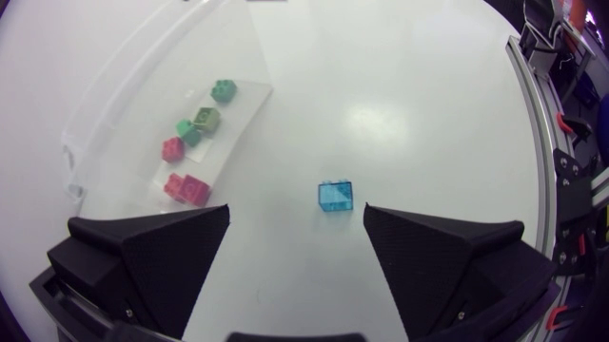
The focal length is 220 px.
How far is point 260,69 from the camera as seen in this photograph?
274 mm

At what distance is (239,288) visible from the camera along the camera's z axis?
0.20 m

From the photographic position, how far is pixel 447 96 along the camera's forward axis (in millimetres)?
238

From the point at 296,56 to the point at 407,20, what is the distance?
0.25m

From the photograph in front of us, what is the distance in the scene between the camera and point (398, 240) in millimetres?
72

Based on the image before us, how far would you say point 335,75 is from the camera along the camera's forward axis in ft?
0.99

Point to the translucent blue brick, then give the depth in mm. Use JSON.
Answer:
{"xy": [335, 197], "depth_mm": 191}

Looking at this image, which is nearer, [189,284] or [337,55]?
[189,284]

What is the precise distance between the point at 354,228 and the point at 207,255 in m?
0.16

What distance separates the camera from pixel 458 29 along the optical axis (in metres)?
0.29

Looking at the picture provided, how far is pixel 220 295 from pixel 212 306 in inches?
0.78

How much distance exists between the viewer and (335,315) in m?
0.17

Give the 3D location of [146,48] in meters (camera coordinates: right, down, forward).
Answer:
(-0.225, -0.160, 0.238)

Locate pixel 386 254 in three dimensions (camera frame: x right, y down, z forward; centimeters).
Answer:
(3.9, 4.2, 7.9)

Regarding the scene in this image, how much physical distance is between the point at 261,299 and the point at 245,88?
0.25m

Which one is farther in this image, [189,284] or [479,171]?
[479,171]

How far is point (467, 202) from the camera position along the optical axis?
6.93 inches

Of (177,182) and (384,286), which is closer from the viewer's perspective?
(384,286)
